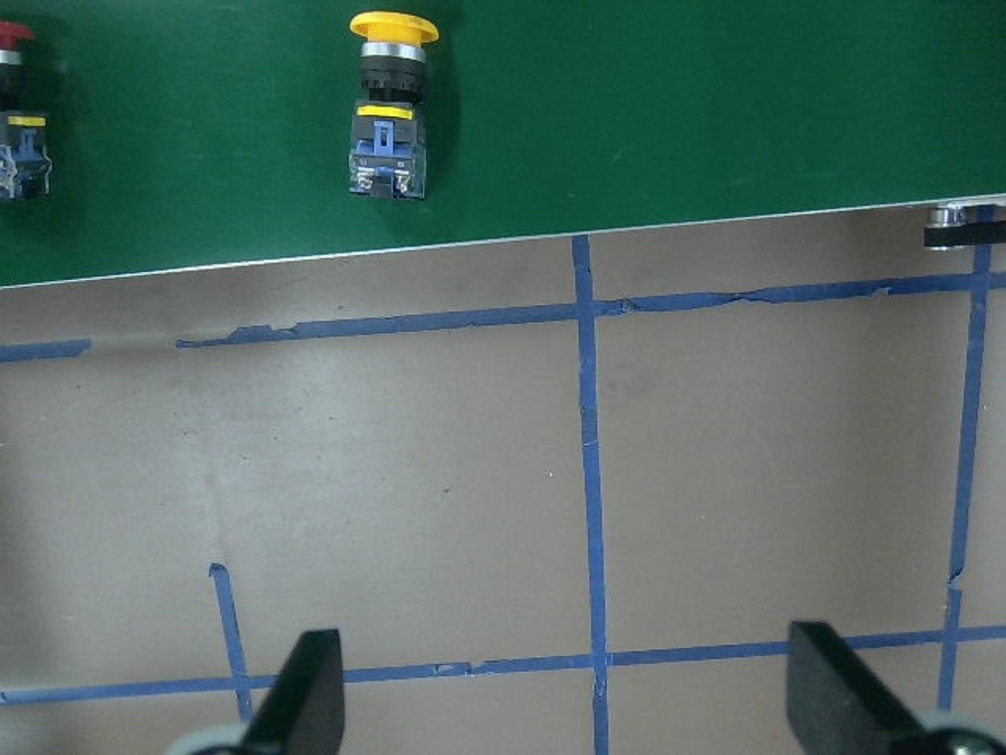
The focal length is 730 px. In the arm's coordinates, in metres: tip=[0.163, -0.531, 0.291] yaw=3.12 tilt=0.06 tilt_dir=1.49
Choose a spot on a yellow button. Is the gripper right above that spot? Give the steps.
Yellow button: pixel (390, 110)
Going straight down, the gripper lands at: (528, 391)
Error right in the image ≈ -0.060 m
Error up in the image ≈ 0.148 m
Image right, in the arm's axes = (cos(yaw), sin(yaw)) = (cos(3.12), sin(3.12)) = (-1.000, 0.022)
Image up, in the arm's axes = (-sin(yaw), cos(yaw)) = (-0.022, -1.000)
Move = error right × image right + error up × image up = -0.060 × (-1.000, 0.022) + 0.148 × (-0.022, -1.000) = (0.057, -0.149) m
Goal = tip + move = (0.163, -0.531) + (0.057, -0.149) = (0.220, -0.680) m
Length of the move = √(0.057² + (-0.149)²) = 0.160 m
Lined up (within 0.02 m)? 0.160 ≥ 0.02, so no
